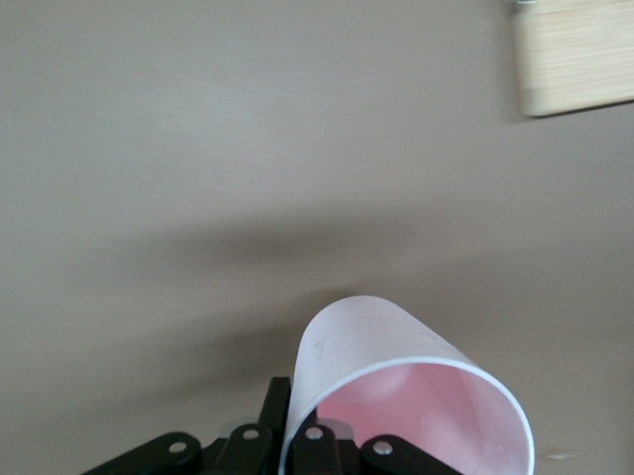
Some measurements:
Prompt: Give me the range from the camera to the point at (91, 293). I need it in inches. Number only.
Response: 9.3

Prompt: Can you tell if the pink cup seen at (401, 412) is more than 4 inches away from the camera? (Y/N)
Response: Y.

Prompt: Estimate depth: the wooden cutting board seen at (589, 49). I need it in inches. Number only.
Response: 9.6

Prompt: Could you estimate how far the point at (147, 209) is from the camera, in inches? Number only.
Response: 9.2

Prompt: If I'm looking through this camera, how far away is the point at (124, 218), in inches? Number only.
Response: 9.2

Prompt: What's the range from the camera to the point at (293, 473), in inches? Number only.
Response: 3.8

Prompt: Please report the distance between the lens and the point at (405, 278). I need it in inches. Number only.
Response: 10.2

